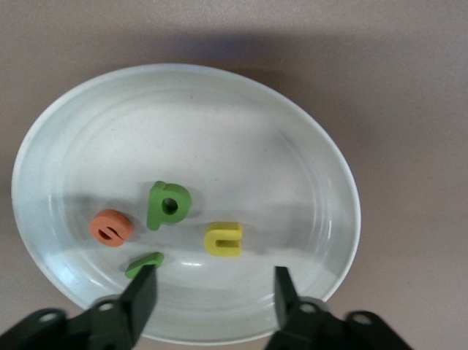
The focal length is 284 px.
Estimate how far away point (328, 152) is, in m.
0.141
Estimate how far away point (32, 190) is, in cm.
15.9
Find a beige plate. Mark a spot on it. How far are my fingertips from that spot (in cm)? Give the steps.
Where the fingertips would meet: pixel (217, 278), depth ≈ 16.4 cm
Beige plate: pixel (344, 190), depth ≈ 15.2 cm
Forward = object depth - fingertip depth = 15.2 - 16.4 = -1.2 cm
Right of the fingertips ≈ 6.9 cm
Down from the fingertips ≈ -5.2 cm
Total distance = √(forward² + right² + down²) = √((-1.2)² + 6.9² + (-5.2)²) = 8.7 cm
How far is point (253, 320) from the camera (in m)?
0.207
